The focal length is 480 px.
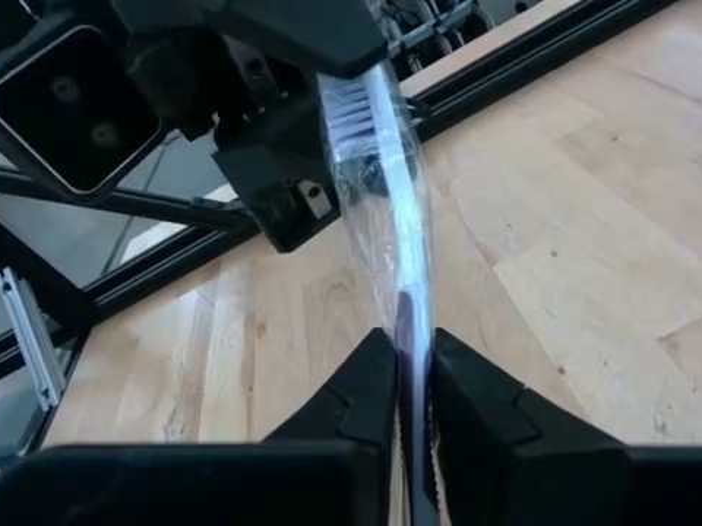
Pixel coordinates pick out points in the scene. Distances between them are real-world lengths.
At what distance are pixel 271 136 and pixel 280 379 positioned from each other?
22.0 cm

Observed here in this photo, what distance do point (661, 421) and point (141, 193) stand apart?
0.470 m

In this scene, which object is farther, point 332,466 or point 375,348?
point 375,348

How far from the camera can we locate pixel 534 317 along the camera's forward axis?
26.8 cm

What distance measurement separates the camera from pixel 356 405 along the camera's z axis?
0.222 ft

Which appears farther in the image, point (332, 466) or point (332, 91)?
point (332, 91)

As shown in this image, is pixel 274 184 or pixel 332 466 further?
pixel 274 184

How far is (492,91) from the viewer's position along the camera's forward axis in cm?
46.2

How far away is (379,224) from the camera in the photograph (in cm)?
10.4

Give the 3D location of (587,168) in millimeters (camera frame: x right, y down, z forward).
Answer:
(169, -67, 334)

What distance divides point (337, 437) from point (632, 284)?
0.812 feet

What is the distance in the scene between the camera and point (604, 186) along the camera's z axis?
0.314 metres

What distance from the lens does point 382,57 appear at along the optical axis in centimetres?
9.7

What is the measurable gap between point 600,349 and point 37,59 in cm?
26.1

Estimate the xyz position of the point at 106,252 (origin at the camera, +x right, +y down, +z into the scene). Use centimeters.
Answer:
(-169.8, -7.6, 329.9)

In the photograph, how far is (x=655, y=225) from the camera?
0.889 ft

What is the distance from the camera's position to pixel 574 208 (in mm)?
314

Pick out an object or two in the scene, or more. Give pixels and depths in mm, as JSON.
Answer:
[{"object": "wrapped toothbrush", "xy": [386, 162], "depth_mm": 103}]
